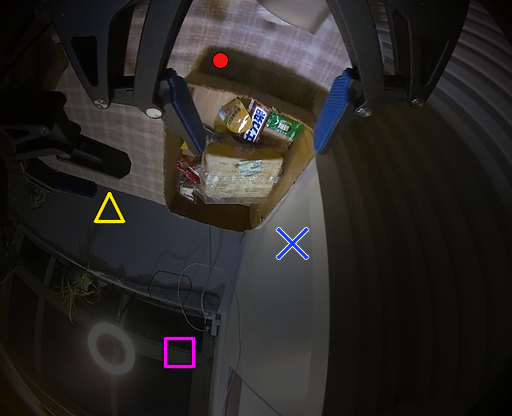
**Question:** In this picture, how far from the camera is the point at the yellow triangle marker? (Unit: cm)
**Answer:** 75.3 cm

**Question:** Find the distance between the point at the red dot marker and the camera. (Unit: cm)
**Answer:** 18.2 cm

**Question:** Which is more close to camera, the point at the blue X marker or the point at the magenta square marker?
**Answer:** the point at the blue X marker

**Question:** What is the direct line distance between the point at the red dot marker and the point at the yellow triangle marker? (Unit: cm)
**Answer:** 91.1 cm

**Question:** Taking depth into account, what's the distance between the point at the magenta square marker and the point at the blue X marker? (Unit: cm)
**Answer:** 140.0 cm

